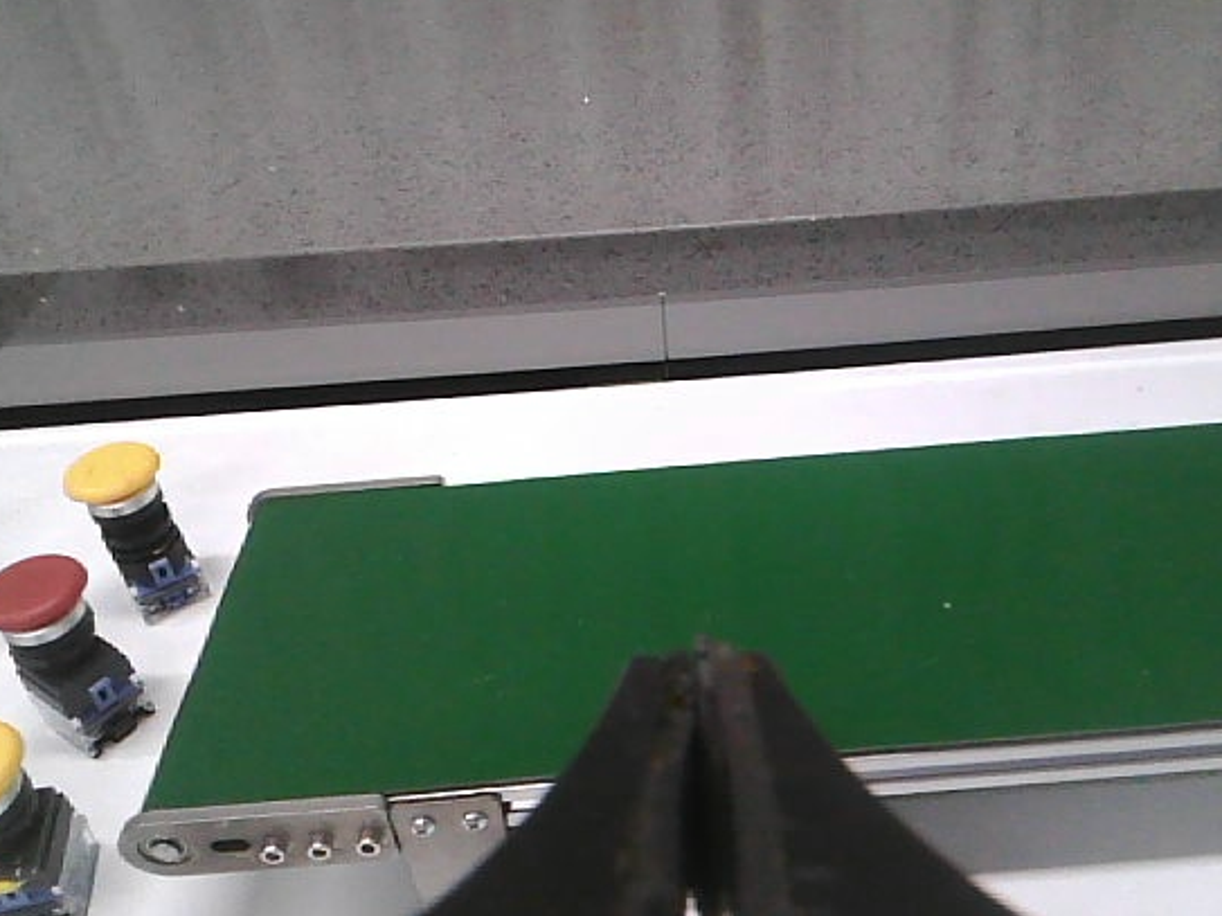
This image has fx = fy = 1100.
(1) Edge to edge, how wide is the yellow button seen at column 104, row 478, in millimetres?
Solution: 35 mm
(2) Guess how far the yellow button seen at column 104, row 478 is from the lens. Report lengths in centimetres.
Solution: 46.1 cm
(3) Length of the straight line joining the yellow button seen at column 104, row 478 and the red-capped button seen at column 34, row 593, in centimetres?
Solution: 7.0 cm
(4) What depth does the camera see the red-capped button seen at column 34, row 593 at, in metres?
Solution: 0.405 m
